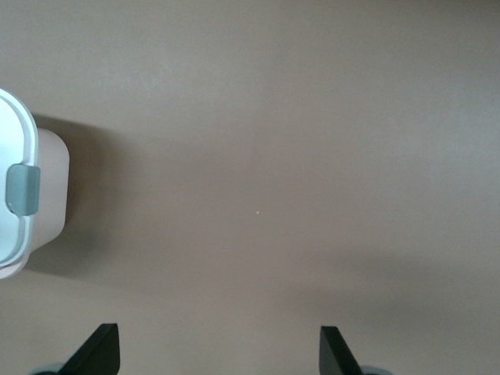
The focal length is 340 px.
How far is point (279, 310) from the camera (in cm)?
60.9
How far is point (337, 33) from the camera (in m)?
0.52
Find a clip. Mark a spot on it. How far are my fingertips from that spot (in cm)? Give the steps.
Where the fingertips would meet: at (223, 334), depth ~ 16.4 cm
Clip: at (21, 189), depth ~ 42.8 cm
Forward = object depth - fingertip depth = 42.8 - 16.4 = 26.4 cm
Right of the fingertips ~ -27.3 cm
Down from the fingertips ~ -8.7 cm
Distance = sqrt(forward**2 + right**2 + down**2) = sqrt(26.4**2 + (-27.3)**2 + (-8.7)**2) = 39.0 cm
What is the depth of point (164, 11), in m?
0.53
